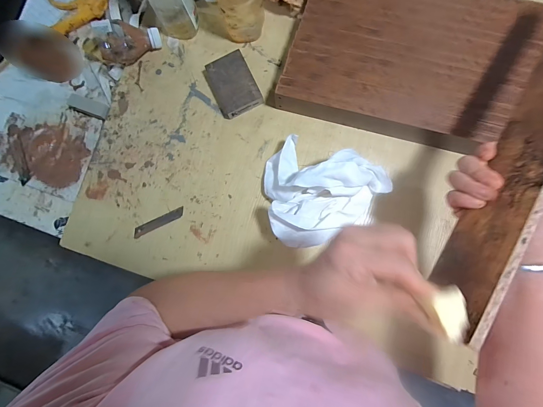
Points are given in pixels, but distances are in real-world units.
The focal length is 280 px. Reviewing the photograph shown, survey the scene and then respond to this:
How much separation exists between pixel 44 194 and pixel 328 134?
0.57 metres

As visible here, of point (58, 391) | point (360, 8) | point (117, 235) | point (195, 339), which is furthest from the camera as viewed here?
point (117, 235)

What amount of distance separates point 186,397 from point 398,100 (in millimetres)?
461

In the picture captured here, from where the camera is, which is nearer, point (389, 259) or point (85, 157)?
point (389, 259)

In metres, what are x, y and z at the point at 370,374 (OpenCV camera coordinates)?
(0.105, 0.181, 0.293)

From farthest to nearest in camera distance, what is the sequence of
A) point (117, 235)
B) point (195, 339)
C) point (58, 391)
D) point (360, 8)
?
point (117, 235)
point (360, 8)
point (195, 339)
point (58, 391)

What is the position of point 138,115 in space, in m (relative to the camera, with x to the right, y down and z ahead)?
(-0.251, -0.166, 0.525)

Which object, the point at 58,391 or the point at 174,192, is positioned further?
the point at 174,192

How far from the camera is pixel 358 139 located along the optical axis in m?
0.49

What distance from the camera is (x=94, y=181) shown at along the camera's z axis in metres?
0.53

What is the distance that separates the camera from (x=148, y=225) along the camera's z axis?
0.52m

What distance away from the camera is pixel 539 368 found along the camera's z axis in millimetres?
254

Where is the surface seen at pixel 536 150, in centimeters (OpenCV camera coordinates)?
(26.0, -5.2, 27.1)

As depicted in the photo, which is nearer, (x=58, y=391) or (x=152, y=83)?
(x=58, y=391)

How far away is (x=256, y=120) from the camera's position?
0.51 m

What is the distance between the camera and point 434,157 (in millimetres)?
464

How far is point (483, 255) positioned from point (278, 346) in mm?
215

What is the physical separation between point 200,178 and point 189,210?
0.208ft

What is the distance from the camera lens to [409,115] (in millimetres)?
428

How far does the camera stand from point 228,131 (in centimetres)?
51.0

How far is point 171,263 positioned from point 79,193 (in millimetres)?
226

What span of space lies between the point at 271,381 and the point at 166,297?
0.16 meters

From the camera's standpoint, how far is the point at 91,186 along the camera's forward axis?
527 millimetres
